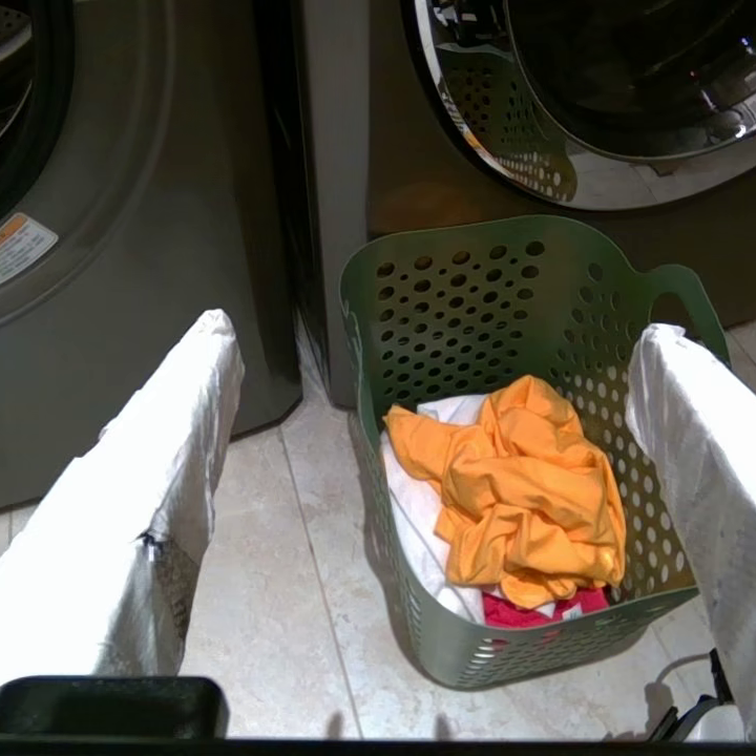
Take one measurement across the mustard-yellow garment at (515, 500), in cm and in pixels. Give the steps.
Physical size ≈ 21.1 cm
Endpoints: (485, 403), (547, 602)
Apparent size = sqrt((547 - 485)^2 + (602 - 403)^2) = 208 px
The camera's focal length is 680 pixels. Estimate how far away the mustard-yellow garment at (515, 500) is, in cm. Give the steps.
Distance = focal length * physical size / apparent size = 680 * 21.1 / 208 = 69.0 cm
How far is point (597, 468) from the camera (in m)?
0.666
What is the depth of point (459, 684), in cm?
66.8
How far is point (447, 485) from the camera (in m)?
0.661
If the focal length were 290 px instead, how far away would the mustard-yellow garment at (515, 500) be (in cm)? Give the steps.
Distance = focal length * physical size / apparent size = 290 * 21.1 / 208 = 29.4 cm
